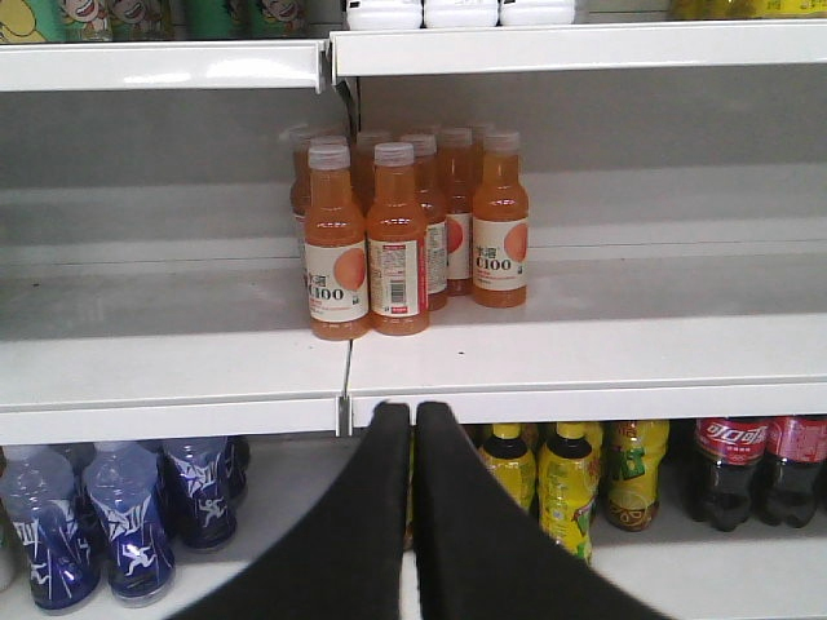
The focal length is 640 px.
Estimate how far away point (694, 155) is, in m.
0.85
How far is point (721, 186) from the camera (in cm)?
86.3
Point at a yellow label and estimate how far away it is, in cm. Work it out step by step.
Location: (566, 481)
Opposite edges: (540, 501), (591, 505)
Span in the image = √((591 − 540)² + (505 − 501)²) = 51 px
Real span ≈ 5.3 cm
Depth = focal length × real span ÷ span in the image = 640 × 5.3 ÷ 51 = 66.5 cm
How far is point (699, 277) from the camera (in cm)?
81.8
